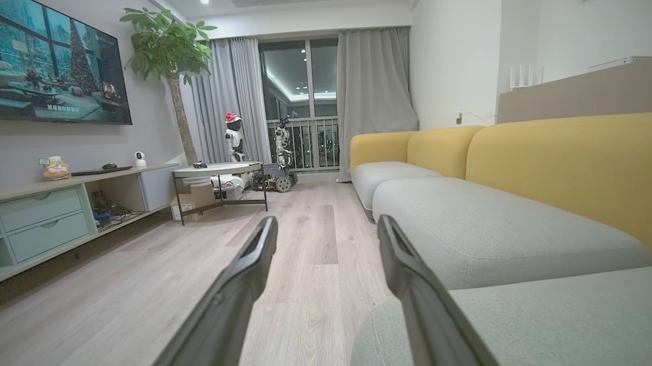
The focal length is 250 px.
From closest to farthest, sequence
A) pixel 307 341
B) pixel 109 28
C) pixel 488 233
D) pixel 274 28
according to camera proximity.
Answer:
pixel 488 233 < pixel 307 341 < pixel 109 28 < pixel 274 28

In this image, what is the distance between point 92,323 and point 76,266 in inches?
30.39

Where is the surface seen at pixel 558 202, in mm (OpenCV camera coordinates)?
(848, 69, 903)

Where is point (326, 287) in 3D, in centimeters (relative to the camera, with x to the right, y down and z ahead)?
(0.6, 45.0, 108.5)

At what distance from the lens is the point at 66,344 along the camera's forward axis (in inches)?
33.51

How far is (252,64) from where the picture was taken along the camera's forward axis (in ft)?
11.282

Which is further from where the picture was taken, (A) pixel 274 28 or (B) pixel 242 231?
(A) pixel 274 28

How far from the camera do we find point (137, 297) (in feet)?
3.665

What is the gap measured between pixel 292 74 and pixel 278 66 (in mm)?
235

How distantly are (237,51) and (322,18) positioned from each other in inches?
47.82

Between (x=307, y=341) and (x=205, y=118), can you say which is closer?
(x=307, y=341)

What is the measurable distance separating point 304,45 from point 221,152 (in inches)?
77.44

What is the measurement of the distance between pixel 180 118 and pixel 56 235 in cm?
157.3

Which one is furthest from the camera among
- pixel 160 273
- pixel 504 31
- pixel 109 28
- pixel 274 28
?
pixel 274 28

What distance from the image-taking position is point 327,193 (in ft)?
9.382

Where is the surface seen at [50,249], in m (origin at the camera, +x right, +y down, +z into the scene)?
(-1.438, 0.347, 1.278)

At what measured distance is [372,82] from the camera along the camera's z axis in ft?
10.936

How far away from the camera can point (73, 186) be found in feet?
4.621

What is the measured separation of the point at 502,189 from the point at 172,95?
9.541 ft

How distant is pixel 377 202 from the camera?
4.986ft

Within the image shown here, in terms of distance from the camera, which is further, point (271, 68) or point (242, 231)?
point (271, 68)

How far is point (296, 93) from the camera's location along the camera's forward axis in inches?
148.75

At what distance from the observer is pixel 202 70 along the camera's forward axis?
2.864 meters
